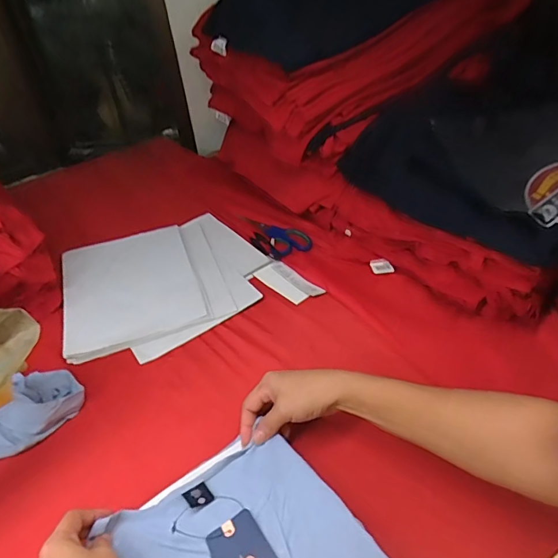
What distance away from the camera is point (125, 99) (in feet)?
4.58

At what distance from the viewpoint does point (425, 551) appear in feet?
1.38

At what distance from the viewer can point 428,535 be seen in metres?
0.43

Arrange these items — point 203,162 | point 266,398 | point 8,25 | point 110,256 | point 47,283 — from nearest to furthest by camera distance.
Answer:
1. point 266,398
2. point 47,283
3. point 110,256
4. point 203,162
5. point 8,25

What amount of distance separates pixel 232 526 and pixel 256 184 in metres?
0.63

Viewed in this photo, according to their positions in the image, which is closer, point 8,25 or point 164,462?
point 164,462

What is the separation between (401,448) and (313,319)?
0.22 meters

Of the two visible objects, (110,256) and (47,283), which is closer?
(47,283)

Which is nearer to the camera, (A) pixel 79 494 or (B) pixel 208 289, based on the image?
(A) pixel 79 494

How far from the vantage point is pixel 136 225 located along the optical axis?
0.92m

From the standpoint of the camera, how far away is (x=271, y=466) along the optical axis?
44.7 centimetres

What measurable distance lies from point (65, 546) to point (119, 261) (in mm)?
502

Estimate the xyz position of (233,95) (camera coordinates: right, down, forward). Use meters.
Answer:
(-0.089, -0.360, 0.870)

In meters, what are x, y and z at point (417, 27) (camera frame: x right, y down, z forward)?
(0.230, -0.415, 0.728)

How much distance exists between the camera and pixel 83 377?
581 mm

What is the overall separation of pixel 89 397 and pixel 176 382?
10.8cm

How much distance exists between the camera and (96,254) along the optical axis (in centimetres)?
79.2

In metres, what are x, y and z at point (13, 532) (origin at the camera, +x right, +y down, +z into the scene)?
(-0.281, 0.269, 0.471)

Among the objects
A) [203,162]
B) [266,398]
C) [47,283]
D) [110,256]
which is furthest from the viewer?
[203,162]

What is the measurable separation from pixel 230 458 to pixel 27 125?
1.18m

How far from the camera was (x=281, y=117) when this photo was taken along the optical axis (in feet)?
2.44

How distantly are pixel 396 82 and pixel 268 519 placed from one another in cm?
78.0

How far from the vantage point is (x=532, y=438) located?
0.37 meters
